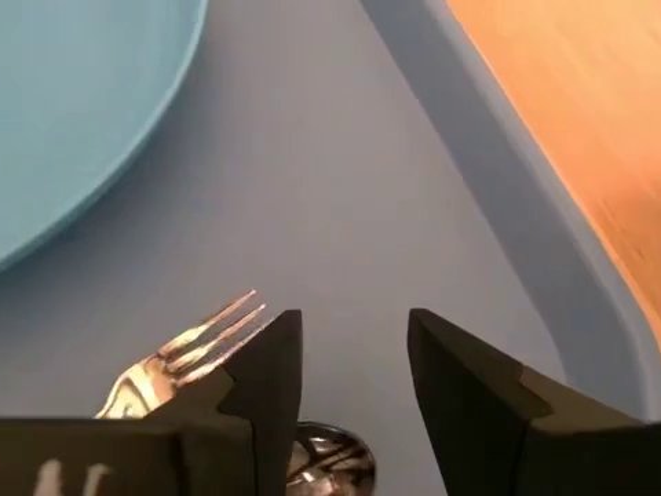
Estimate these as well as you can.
Q1. How far away does point <614, 345> sit from the point where this was shot?
A1. 152 millimetres.

Q2. Answer this for the image: point <419, 177> closer to the camera than point <623, 48>?
A2. Yes.

Q3. Which lies at the greater depth: point <579, 90> or point <278, 117>?
A3. Point <579, 90>.

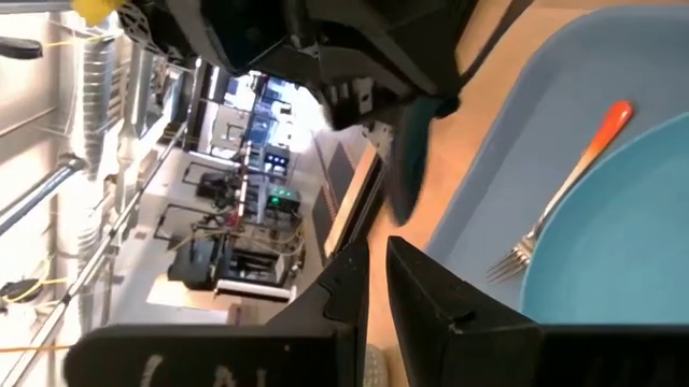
Q4. How far away does point <512, 48> sit from the point where this was shot?
A4. 374 millimetres.

Q5. Answer this for the image: point <95, 310> closer to the camera than point <234, 48>?
A5. No.

Q6. Which lies at the greater depth: point <96, 111> or point <542, 221>?
A6. Point <96, 111>.

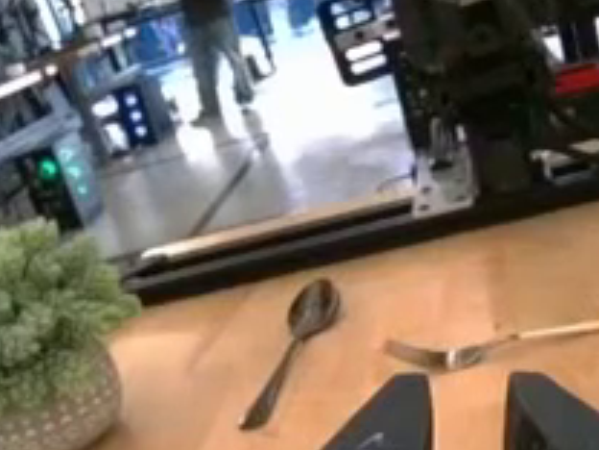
Q7. How far away does point <18, 431> sit from the point where this was shot?
A7. 537 millimetres.

Q8. Answer this for the image: point <321, 237> closer to the camera than point <352, 310>?
A8. No.

Q9. Which lies at the greater depth: point <246, 402> or point <243, 4>?
A9. Point <243, 4>.

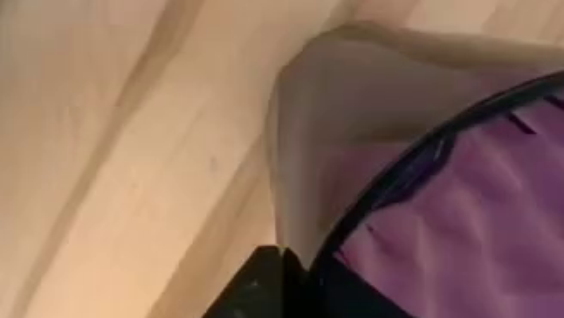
Q10. How far away does point <98, 258> sit from the point where this was shot?
A10. 199 millimetres.

Q11. Answer this for the image: point <339, 267> closer to the camera than point <93, 272>?
A11. Yes.

